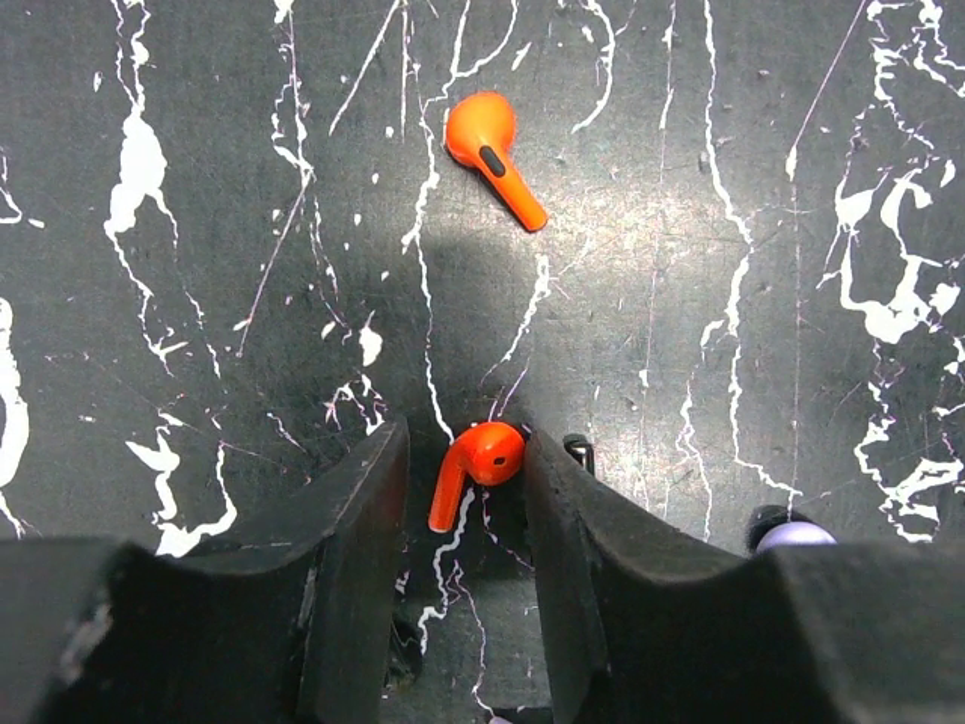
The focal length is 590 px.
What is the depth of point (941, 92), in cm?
14.1
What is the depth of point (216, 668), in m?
0.048
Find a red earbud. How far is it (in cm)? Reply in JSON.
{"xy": [487, 451], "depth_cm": 14.0}
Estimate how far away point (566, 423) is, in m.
0.151
